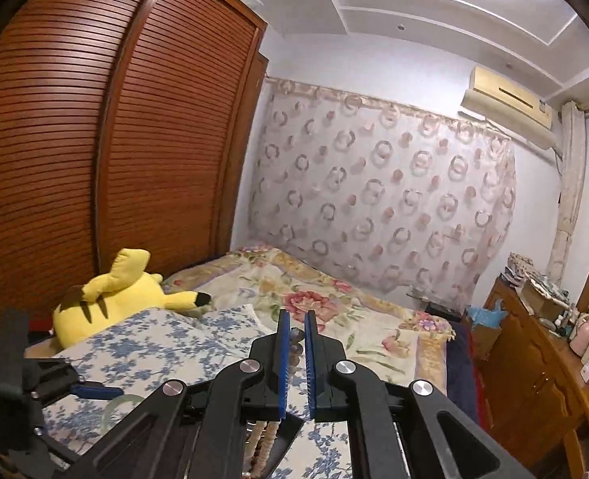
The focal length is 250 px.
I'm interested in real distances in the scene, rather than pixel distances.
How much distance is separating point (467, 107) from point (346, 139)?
1.098 m

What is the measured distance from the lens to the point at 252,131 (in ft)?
7.074

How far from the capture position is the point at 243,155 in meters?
2.077

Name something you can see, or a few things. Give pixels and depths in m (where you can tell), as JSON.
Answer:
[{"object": "ring-patterned curtain", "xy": [383, 203]}, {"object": "air conditioner", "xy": [507, 103]}, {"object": "floral-covered bed", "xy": [323, 303], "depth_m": 1.192}, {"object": "wooden dresser", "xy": [539, 372]}]

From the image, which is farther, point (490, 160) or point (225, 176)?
point (490, 160)

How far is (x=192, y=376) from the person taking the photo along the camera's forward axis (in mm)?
345

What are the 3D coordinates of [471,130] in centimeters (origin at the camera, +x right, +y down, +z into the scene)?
(140.3, -90.5, 146.5)

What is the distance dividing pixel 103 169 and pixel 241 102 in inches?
31.80

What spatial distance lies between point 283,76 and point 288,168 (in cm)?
95.2

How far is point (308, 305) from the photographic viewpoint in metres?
1.159

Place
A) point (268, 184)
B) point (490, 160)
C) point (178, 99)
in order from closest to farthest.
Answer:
point (178, 99)
point (490, 160)
point (268, 184)

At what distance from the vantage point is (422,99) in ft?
5.232

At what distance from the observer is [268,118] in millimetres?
2122

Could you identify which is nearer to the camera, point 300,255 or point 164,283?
point 164,283

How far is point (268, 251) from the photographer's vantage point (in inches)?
58.49

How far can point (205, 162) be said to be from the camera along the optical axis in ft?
3.733

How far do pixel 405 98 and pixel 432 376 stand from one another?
1962 millimetres

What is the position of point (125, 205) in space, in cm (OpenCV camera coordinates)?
(-64.7, -14.0, 78.5)
